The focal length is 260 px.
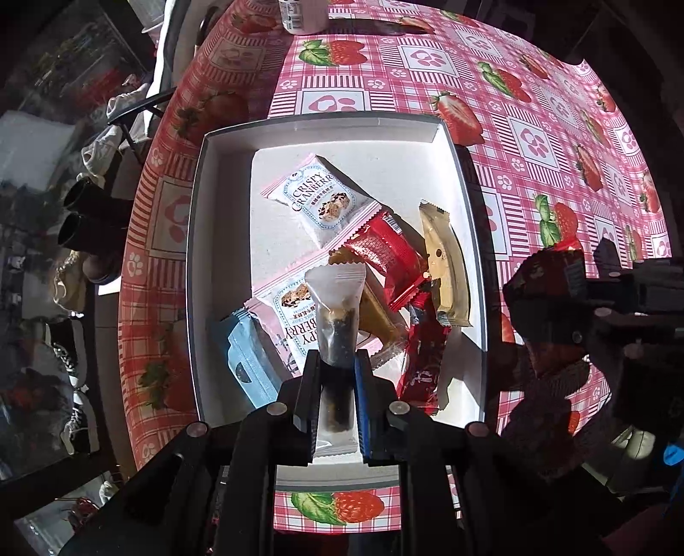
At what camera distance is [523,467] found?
0.147ft

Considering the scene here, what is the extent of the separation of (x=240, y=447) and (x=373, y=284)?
14.4 cm

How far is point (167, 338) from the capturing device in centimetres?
18.0

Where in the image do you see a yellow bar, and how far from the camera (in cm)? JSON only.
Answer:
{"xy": [444, 273], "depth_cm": 17.1}

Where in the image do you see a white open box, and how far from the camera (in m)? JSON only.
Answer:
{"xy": [324, 124], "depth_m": 0.189}

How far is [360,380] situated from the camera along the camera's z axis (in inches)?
3.78

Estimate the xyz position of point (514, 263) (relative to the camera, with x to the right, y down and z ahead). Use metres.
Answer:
(0.166, -0.026, 0.203)

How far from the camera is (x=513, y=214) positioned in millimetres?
208

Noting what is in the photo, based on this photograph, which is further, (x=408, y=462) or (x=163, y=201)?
(x=163, y=201)

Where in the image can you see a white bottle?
(301, 16)

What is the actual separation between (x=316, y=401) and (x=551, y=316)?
0.10 meters

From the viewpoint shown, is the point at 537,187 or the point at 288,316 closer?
the point at 288,316

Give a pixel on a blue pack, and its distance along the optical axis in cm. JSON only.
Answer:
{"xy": [250, 364], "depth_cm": 17.8}

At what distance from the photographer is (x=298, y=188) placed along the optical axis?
0.608 feet

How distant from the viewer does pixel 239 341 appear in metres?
0.18

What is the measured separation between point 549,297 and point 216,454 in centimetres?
13.3

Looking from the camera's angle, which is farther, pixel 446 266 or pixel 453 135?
pixel 453 135

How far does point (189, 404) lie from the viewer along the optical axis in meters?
0.19

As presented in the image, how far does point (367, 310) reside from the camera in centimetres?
18.2

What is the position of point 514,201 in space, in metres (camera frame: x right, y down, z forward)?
(0.180, -0.091, 0.210)

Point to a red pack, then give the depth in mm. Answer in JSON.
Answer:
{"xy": [382, 252], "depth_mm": 175}

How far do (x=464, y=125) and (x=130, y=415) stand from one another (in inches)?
15.81
